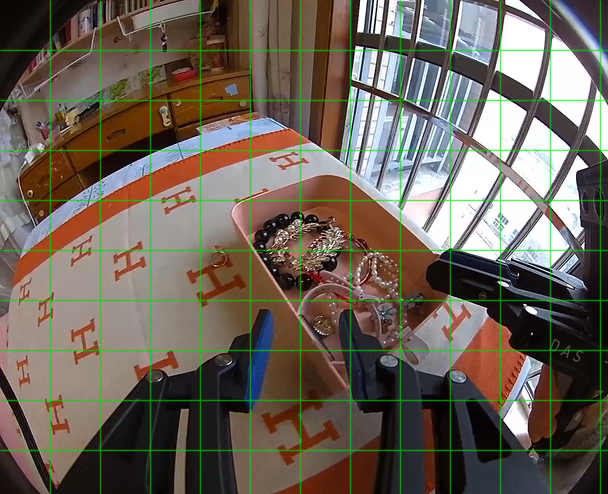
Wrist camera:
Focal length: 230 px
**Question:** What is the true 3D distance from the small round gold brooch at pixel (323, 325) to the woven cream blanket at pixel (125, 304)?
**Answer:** Approx. 19.6 centimetres

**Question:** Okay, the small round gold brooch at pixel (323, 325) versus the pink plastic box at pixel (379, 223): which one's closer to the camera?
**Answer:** The small round gold brooch

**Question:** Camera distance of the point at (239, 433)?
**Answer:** Approx. 13.1 centimetres

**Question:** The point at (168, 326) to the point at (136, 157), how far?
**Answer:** Approx. 94.3 centimetres

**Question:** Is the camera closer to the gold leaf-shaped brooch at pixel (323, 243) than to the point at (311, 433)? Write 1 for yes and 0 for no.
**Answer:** 0

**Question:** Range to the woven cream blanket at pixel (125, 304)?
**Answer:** Approx. 18.4 centimetres

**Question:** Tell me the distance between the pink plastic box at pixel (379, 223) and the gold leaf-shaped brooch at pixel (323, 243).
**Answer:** Approx. 6.6 centimetres

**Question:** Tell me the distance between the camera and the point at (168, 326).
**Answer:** Approx. 17.8 centimetres

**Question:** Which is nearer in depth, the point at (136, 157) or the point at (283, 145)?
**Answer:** The point at (283, 145)

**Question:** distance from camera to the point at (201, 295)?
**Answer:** Approx. 19.8 centimetres

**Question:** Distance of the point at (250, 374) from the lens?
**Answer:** Approx. 7.2 centimetres

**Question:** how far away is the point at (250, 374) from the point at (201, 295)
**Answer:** Approx. 14.7 centimetres

